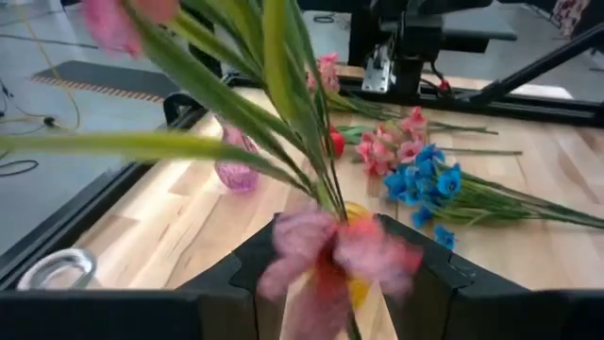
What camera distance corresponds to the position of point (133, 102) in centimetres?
232.5

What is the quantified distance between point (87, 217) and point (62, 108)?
2.502 meters

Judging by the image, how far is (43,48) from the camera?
3.018 meters

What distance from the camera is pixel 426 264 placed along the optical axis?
68mm

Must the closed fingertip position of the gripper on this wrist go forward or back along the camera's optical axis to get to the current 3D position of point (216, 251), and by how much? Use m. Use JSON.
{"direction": "forward", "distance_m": 0.232}

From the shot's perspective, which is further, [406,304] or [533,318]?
[406,304]

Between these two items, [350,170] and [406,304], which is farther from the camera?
[350,170]

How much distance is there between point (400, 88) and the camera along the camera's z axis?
596mm

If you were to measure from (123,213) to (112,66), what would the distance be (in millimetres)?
3102

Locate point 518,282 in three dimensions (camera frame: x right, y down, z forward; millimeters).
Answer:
(220, 113, 311)

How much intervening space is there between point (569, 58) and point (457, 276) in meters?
0.621

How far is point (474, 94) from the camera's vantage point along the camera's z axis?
56.9 cm

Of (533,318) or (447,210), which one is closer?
(533,318)

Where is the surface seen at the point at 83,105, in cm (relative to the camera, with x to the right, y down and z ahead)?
(-167.9, -51.2, 229.6)

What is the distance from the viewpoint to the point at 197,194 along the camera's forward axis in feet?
1.348

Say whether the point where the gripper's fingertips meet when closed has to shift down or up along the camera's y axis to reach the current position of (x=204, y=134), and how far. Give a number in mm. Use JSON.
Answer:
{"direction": "up", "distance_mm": 77}

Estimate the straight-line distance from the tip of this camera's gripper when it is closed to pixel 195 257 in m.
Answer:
0.270

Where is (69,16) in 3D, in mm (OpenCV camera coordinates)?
(-3152, -2092, 4048)

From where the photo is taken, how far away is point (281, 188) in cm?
42.1

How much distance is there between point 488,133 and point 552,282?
288 millimetres

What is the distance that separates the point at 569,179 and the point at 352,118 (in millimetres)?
338

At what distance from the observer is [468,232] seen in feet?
1.188

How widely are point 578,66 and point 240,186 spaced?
12.388 ft

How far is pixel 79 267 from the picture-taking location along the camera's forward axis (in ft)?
0.529

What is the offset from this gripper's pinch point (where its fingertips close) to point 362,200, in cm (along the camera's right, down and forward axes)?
(6.6, 1.8, 29.3)

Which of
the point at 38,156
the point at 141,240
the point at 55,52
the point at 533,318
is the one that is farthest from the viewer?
the point at 55,52

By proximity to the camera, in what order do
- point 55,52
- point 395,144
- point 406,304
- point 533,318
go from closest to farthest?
point 533,318 → point 406,304 → point 395,144 → point 55,52
